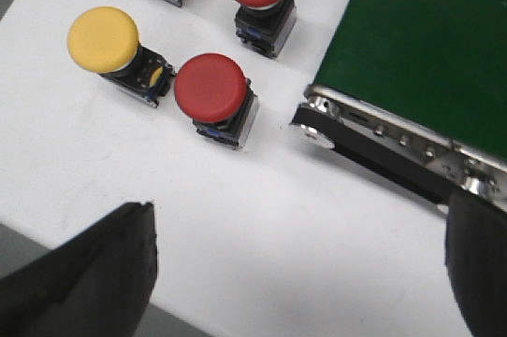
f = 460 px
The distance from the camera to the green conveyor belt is 25.2 centimetres.
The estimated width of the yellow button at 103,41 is 3.7 centimetres.
